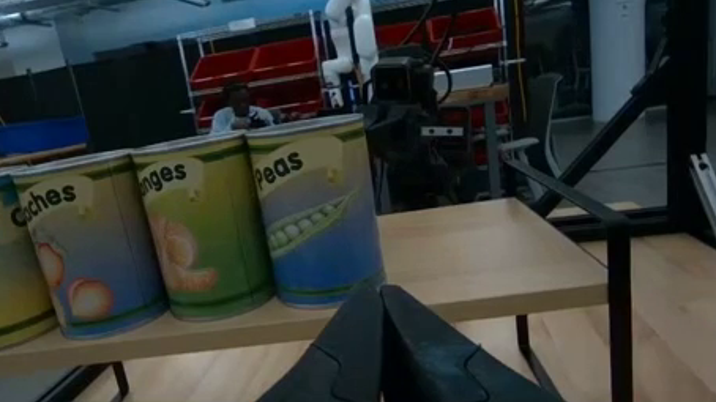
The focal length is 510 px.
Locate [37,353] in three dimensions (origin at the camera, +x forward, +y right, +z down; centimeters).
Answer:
(27.5, -18.1, 8.6)

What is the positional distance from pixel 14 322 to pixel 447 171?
55.8cm

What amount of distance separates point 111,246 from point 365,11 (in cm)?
285.7

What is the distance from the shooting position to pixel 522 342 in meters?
0.48

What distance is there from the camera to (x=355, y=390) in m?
0.06

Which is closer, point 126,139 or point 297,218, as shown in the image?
point 297,218

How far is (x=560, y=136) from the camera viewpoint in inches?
161.90

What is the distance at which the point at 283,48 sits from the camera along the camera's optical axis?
467.9 centimetres

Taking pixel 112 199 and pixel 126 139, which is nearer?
pixel 112 199

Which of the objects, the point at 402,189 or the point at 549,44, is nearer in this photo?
the point at 402,189

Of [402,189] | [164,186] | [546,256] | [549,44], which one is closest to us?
[164,186]

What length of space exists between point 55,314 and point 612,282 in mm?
317

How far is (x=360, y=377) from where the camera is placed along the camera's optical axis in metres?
0.07

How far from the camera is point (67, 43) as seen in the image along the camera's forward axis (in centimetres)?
440.5

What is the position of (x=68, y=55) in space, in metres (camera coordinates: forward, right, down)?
(4.425, -2.539, -1.271)

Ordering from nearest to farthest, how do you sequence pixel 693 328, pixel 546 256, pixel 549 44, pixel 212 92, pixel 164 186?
pixel 164 186 < pixel 546 256 < pixel 693 328 < pixel 549 44 < pixel 212 92

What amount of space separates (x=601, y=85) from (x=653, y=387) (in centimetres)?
432.4

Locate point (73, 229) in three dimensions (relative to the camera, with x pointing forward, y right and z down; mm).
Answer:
(266, -152, 15)

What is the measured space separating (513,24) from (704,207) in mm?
3886

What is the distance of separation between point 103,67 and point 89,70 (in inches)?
4.66

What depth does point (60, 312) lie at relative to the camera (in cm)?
28.3

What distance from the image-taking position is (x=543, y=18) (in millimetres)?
4186

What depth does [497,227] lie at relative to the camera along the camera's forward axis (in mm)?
353
